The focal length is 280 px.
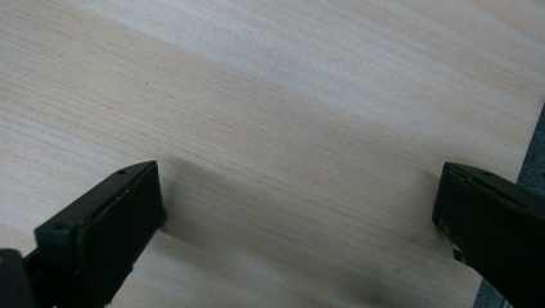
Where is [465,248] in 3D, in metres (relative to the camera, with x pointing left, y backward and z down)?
(-0.053, -0.076, 0.026)

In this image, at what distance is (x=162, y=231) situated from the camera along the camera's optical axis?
95 millimetres

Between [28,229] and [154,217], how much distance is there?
58mm

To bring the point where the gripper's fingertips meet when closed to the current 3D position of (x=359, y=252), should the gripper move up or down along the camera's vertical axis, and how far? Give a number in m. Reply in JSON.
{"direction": "down", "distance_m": 0.029}

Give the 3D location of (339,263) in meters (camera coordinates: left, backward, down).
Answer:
(-0.024, -0.100, 0.039)

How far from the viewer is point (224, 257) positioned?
9.9 centimetres

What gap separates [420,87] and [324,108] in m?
0.036

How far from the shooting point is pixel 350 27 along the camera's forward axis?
10.3cm

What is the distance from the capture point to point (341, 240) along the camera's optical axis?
9.9 cm

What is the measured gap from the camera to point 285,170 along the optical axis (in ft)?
0.325

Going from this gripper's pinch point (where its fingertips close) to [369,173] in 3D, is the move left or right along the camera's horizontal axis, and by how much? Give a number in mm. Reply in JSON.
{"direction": "right", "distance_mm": 26}

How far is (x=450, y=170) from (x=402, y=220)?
0.027 metres

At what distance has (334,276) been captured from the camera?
3.92 inches

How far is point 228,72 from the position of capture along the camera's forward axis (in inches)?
4.03

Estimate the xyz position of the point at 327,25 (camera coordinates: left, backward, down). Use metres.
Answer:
(-0.020, -0.101, -0.047)

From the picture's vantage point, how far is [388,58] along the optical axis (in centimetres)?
10.2

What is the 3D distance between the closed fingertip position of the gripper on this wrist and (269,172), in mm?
16

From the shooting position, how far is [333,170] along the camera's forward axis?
99mm

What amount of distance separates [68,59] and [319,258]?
0.117 meters

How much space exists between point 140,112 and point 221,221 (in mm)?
50

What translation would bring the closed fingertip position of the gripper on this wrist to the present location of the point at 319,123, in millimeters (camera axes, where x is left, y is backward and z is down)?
(-8, 13, -17)

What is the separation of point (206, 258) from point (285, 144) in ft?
0.165
